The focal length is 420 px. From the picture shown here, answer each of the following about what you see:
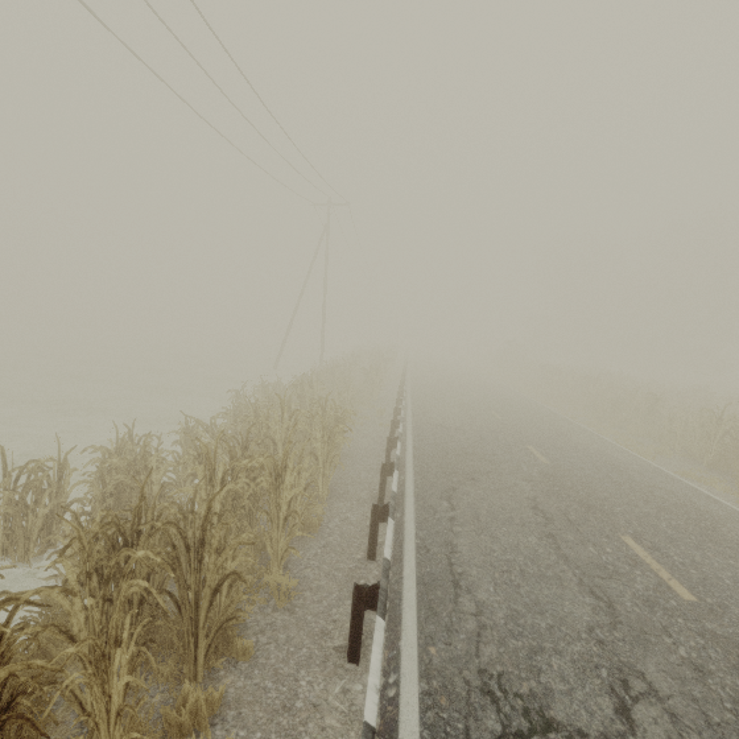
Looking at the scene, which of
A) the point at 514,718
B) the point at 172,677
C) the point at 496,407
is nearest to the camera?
the point at 514,718

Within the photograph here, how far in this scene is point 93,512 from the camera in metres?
6.04

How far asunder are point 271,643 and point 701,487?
12.0 m

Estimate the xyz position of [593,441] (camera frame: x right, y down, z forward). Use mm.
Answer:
(7749, 2557, 14792)

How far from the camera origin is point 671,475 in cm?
1159

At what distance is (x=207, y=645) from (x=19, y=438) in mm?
12817

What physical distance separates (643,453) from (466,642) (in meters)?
12.4

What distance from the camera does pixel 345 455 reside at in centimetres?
1127

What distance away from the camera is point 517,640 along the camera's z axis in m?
4.48

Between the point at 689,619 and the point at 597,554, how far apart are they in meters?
1.47

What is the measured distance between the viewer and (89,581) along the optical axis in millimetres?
3058

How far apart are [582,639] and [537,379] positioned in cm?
3305

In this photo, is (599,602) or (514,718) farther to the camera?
(599,602)

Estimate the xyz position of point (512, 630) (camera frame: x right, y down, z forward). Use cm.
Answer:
(160, 294, 464)

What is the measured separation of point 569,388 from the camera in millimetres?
26719

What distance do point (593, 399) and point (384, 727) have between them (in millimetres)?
23601

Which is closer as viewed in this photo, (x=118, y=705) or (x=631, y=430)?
(x=118, y=705)

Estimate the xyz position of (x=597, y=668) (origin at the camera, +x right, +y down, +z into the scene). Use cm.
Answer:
(227, 301, 416)

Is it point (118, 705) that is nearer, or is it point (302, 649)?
point (118, 705)

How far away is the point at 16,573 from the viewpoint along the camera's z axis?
5.67 metres

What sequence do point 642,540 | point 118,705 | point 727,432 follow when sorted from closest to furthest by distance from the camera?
1. point 118,705
2. point 642,540
3. point 727,432

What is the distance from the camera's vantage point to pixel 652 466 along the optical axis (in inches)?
486

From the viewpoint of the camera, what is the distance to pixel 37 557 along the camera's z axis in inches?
231
